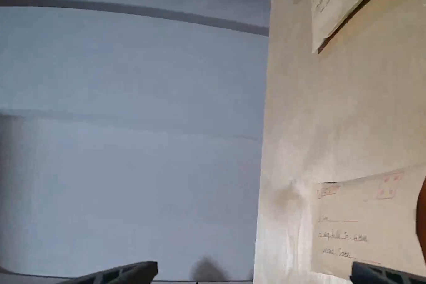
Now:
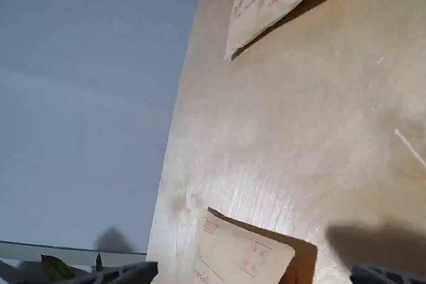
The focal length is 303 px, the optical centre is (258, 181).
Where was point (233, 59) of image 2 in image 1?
[321, 51]
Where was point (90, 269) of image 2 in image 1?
out of view
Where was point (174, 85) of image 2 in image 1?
[249, 116]
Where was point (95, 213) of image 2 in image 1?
[191, 244]
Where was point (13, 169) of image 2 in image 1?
[114, 212]
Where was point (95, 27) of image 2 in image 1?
[172, 76]
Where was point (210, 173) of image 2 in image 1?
[316, 153]
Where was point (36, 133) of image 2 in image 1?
[132, 177]
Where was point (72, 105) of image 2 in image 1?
[161, 148]
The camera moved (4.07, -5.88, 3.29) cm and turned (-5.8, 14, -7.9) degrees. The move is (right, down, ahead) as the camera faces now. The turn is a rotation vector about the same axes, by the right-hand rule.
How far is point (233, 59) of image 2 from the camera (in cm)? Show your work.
Match in image 1: (321, 51)
Lens distortion: small
Corrected for the turn = (321, 51) rotated by (5.8, -14, 7.9) degrees = (267, 22)
Disparity in y = 22 − 59 = -37 px
Pixels from centre = 22 − 181 = -159 px
Depth = (focal length × move down − pixels from centre × move ahead) / disparity = (303 × (-5.88) − (-159) × 3.29) / (-37) = (-1781.64 − (-523.11)) / (-37) = -1258.53 / (-37) = 34.0 cm
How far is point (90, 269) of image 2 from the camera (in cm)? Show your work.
Match in image 1: out of view, so can't triangulate
Depth ≈ 128.9 cm
